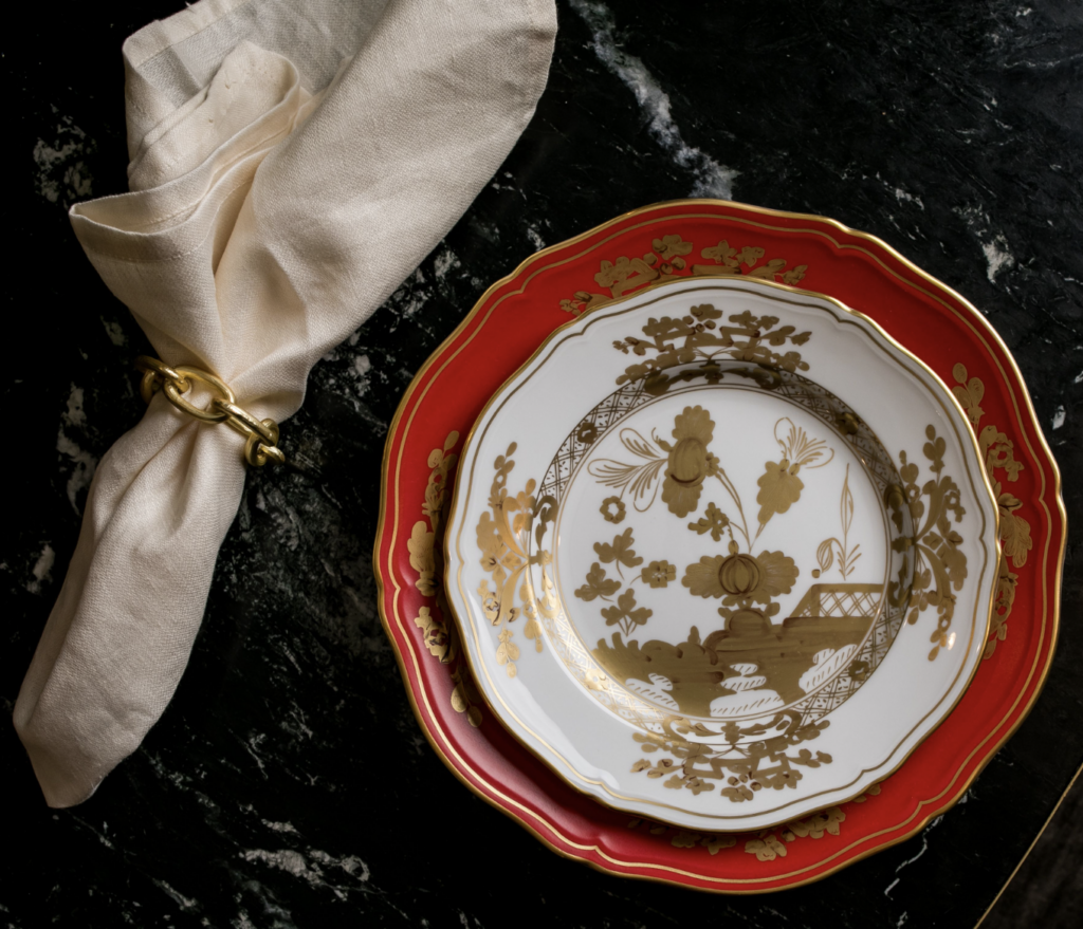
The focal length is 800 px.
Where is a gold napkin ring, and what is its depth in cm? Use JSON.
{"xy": [215, 410], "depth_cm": 30.4}
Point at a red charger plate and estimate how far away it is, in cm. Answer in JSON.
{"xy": [605, 281], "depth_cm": 31.2}
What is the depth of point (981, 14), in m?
0.33
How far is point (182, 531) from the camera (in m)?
0.30
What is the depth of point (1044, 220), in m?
0.33
